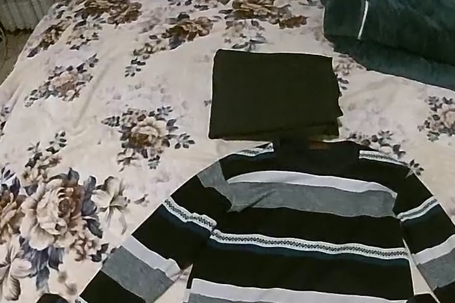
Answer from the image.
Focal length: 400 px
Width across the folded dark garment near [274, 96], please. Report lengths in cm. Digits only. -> 30.0
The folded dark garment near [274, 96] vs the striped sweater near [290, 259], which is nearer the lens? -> striped sweater
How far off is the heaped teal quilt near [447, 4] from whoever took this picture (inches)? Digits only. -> 38.5
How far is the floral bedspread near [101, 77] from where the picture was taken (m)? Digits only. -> 1.010
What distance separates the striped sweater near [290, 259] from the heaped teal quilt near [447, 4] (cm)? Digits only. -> 87.3
